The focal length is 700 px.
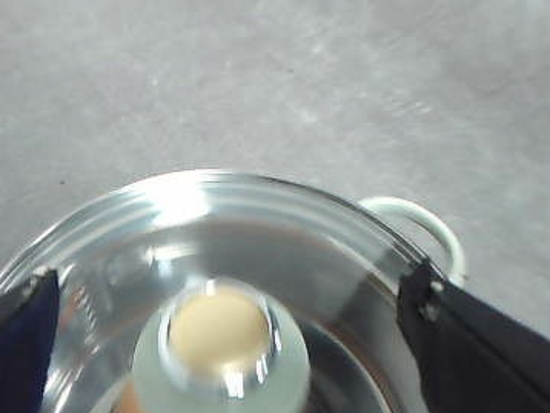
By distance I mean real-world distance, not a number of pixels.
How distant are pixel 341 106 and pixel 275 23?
0.417 ft

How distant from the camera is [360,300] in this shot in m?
0.380

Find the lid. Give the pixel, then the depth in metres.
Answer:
(328, 270), 0.383 metres

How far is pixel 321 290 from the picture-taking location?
1.289 ft

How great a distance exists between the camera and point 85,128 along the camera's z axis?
58.2 centimetres

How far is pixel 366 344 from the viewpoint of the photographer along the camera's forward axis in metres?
0.393

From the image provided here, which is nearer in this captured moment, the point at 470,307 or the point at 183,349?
the point at 470,307

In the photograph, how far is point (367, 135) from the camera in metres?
0.590

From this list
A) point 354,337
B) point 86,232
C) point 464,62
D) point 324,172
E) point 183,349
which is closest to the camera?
point 183,349

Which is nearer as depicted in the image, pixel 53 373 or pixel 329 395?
pixel 53 373

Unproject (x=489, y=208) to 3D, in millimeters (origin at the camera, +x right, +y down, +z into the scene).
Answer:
(164, 0, 549)

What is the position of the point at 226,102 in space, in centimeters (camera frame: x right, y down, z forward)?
(-4.2, -9.2, 60.7)

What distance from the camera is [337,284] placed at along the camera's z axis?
1.263ft

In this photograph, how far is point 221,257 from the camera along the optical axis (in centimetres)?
39.0

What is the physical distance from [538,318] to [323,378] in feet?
0.564

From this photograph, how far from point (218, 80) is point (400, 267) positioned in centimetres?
32.1

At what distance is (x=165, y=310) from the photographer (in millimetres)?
272

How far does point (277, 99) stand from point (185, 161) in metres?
0.107

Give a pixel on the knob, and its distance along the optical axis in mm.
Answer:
(220,346), 261 mm
